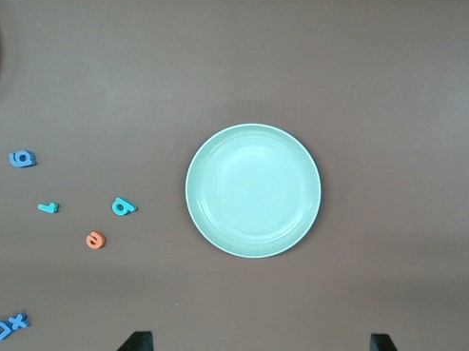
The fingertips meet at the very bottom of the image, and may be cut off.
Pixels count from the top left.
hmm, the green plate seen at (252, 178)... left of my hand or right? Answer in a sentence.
To center on the green plate, the arm must translate left.

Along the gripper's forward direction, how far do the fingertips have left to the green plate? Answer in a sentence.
Along the tool axis, the green plate sits beyond the tool tip by 40.4 cm.

